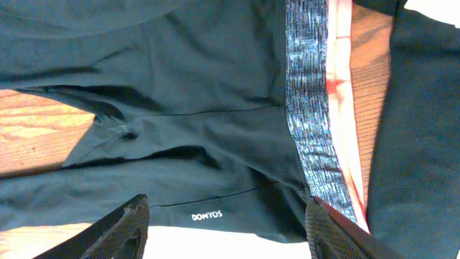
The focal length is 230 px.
Is the black cloth at <414, 185> positioned on the right or on the left of the small white logo at <214, 214>, as seen in the image? -> Right.
Quick question: up or down in the image to get the gripper away from the small white logo at <214, 214>? -> Up.
